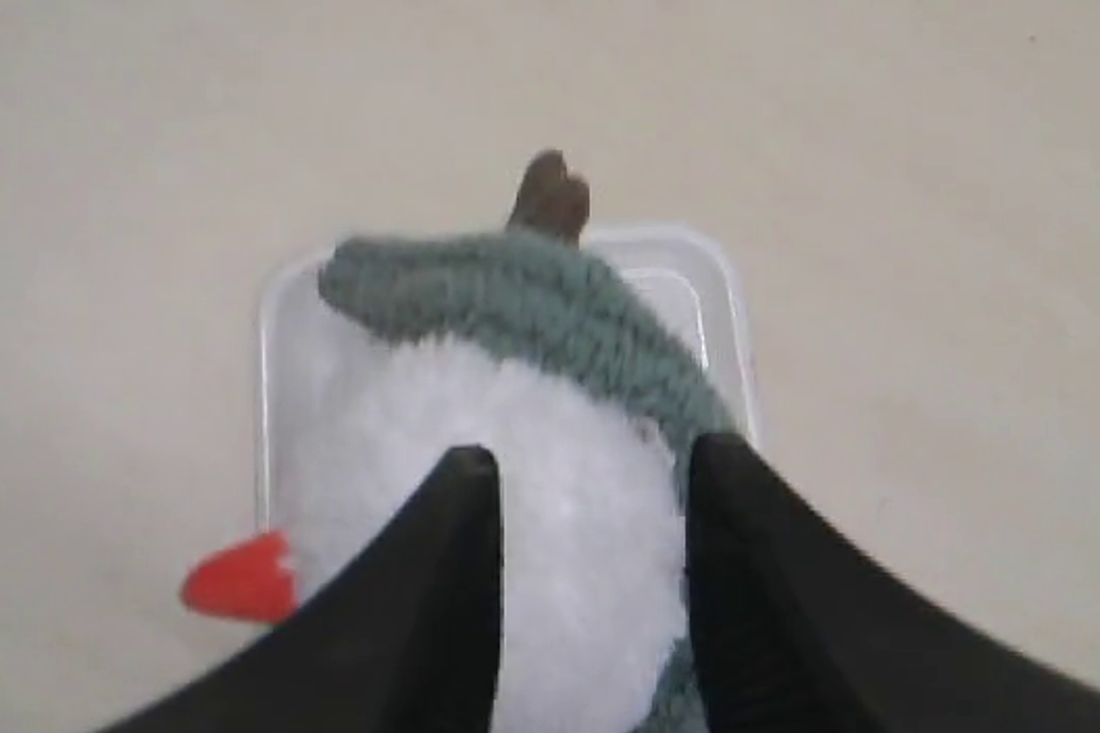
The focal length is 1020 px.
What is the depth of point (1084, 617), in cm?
40.7
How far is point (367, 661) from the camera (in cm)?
7.2
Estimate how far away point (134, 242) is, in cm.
41.9
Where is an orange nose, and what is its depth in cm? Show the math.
Location: (244, 582)
Edges: (238, 544), (238, 619)
Size in the image = 619 - 544 = 75 px
Actual size ≈ 1.7 cm
Distance = focal length × actual size / size in the image = 1020 × 1.7 / 75 = 23.1 cm
